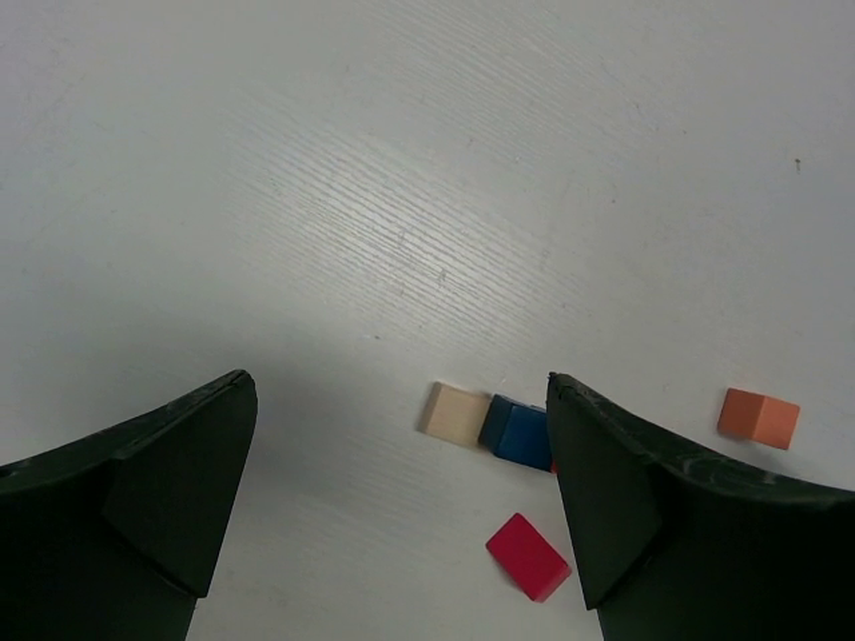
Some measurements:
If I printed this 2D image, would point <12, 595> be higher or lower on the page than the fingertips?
Point <12, 595> is lower in the 2D image.
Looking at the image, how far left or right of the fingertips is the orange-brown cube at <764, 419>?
With respect to the gripper tips, the lateral displacement of the orange-brown cube at <764, 419> is 22.2 centimetres to the right.
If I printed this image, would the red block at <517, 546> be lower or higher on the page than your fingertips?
In the image, the red block at <517, 546> appears lower than the fingertips.
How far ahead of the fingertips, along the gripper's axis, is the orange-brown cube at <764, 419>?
Moving straight along its axis, the tool tip reaches the level of the orange-brown cube at <764, 419> after 8.0 centimetres.
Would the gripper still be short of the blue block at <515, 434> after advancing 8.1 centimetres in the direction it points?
no
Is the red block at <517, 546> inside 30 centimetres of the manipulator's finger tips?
yes
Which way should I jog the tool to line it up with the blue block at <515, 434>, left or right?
To line up with the blue block at <515, 434>, the gripper must shift right.
